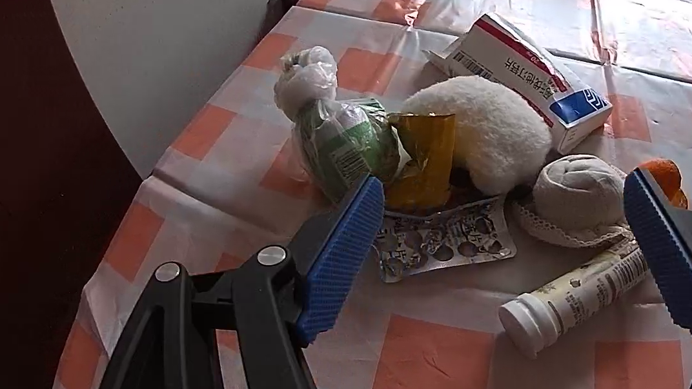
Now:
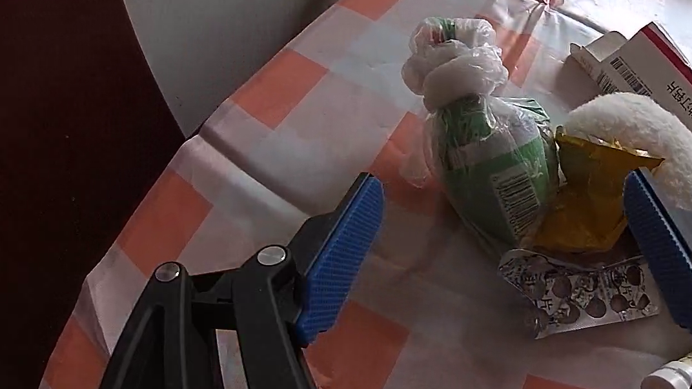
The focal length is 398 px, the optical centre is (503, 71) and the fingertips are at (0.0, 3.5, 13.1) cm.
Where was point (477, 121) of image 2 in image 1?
[314, 117]
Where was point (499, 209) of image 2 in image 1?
[341, 179]
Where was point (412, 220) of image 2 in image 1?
[294, 204]
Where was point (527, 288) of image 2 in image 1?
[378, 240]
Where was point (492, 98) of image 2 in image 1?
[327, 99]
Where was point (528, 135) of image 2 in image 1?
[353, 120]
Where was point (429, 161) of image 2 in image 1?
[300, 159]
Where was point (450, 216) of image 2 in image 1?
[321, 197]
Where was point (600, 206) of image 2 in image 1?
[431, 169]
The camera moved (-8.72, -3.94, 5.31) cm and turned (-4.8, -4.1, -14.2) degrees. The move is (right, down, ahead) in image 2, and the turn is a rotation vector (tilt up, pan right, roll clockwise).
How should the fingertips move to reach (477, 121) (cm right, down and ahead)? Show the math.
Match in image 1: (314, 117)
Lens distortion: too large to triangulate
Depth ≈ 17.4 cm
Right of the camera = (x − centre x) × depth ÷ focal length = (477 − 503) × 17.4 ÷ 398 = -1.1 cm
Down from the camera = (y − centre y) × depth ÷ focal length = (121 − 71) × 17.4 ÷ 398 = 2.2 cm
From the fingertips = (right, down, depth) − fingertips = (-1.1, 2.2, 17.4) − (0.0, 3.5, 13.1) = (-1.1, -1.3, 4.3) cm
Between the fingers? no
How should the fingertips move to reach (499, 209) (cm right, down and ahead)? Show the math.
Match in image 1: (341, 179)
Lens distortion: too large to triangulate
Depth ≈ 16.9 cm
Right of the camera ≈ -0.2 cm
Down from the camera ≈ 6.1 cm
From the fingertips = (right, down, depth) − fingertips = (-0.2, 6.1, 16.9) − (0.0, 3.5, 13.1) = (-0.2, 2.6, 3.8) cm
Between the fingers? no
